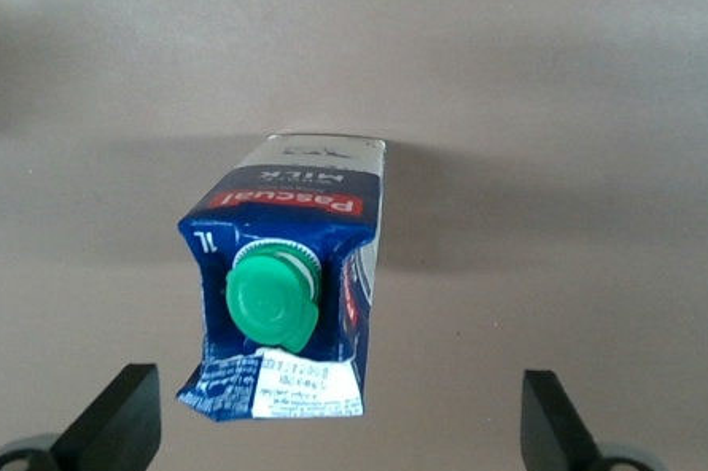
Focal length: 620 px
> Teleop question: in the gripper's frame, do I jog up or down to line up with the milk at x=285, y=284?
up
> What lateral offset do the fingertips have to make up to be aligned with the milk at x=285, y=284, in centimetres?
left by 2.1
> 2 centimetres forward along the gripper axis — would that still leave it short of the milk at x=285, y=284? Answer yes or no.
yes
